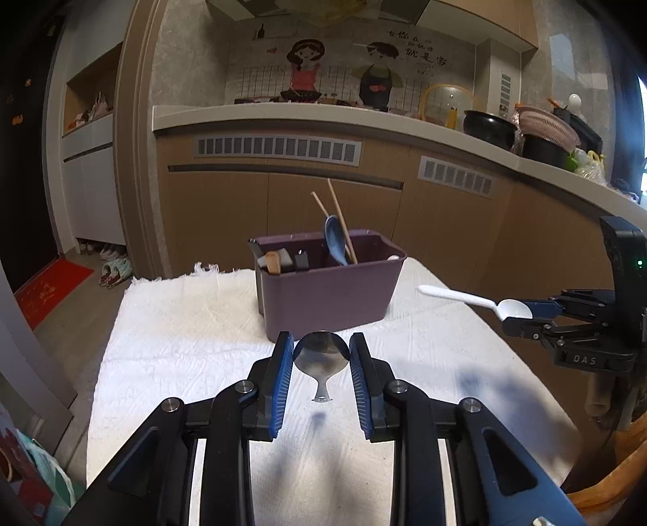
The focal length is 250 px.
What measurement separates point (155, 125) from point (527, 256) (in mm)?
1430

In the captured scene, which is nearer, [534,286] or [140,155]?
[534,286]

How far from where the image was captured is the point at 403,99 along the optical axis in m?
1.015

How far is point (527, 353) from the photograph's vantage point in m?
0.596

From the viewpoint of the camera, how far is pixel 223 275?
40.9 centimetres

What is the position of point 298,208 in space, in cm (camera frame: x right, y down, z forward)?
(-8.0, -22.7, 83.0)

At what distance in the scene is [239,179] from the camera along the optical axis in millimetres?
798

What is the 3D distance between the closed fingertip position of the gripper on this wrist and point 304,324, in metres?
0.172

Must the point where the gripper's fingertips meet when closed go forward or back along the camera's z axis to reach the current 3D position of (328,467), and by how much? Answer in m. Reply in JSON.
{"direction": "forward", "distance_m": 0.046}

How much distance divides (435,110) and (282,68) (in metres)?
0.852

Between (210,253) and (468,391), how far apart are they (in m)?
1.006

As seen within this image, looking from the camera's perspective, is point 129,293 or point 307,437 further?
point 129,293

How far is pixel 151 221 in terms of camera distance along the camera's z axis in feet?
2.760

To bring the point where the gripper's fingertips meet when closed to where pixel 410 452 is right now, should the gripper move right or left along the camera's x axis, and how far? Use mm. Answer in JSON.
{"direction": "right", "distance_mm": 22}

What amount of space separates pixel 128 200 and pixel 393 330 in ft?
3.384

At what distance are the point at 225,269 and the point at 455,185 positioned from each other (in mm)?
949

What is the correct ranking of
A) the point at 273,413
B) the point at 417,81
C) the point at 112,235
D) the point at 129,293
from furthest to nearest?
1. the point at 112,235
2. the point at 417,81
3. the point at 129,293
4. the point at 273,413

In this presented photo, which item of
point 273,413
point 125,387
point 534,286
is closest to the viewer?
point 273,413

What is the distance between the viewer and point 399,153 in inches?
27.10

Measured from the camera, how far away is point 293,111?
25.08 inches

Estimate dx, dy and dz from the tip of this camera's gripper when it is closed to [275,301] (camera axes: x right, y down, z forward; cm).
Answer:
(-5.0, -0.7, 13.5)

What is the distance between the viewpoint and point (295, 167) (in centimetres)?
75.8

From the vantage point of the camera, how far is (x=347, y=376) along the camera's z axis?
27.2 cm

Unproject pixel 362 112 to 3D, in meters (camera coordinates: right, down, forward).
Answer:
(0.121, -0.481, 0.617)

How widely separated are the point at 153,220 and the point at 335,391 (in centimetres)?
100.6

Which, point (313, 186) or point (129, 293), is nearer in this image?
point (129, 293)

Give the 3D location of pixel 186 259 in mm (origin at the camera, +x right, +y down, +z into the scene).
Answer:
(-616, -72, 1012)
